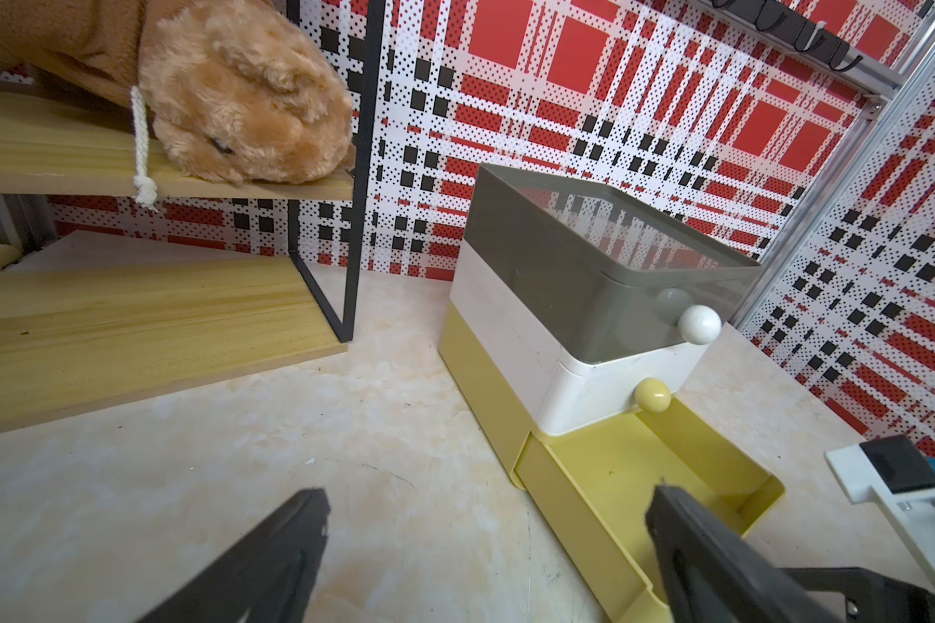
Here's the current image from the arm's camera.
Q1. If we only count the gripper's forward direction, how far is the tan plush toy at column 248, row 98 from the fingertips? Give it in centimeters. Answer in a sentence.
A1. Depth-wise, along the approach, the tan plush toy at column 248, row 98 lies in front of the fingers by 17.3 centimeters.

Q2. Question for the scene: gripper goes 7 centimeters ahead in its facing direction — is the white knob at column 698, row 325 still beyond it?
A2. Yes.

Q3. Does the white knob at column 698, row 325 appear on the left or right relative to the tool tip? Answer in a sentence.
A3. To bring the tool in line with the white knob at column 698, row 325, nudge it right.

Q4. Determine if the tan plush toy at column 248, row 98 is positioned left of the end effector.
A4. Yes.

